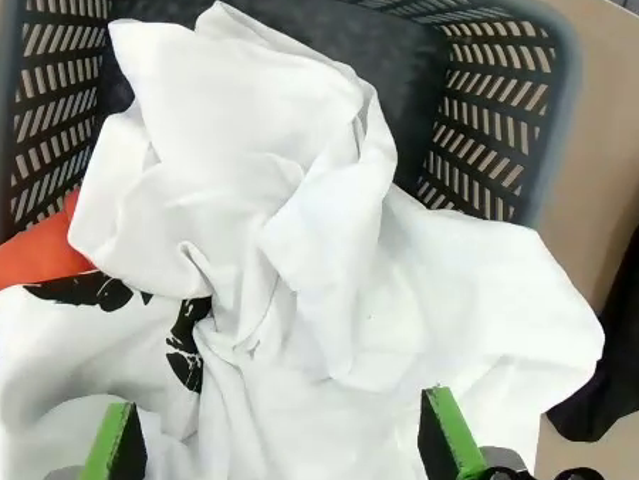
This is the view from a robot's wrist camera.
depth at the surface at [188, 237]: 17.5 centimetres
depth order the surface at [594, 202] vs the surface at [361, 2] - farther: the surface at [594, 202]
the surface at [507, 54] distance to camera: 22.7 centimetres
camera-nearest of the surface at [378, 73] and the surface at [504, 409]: the surface at [504, 409]
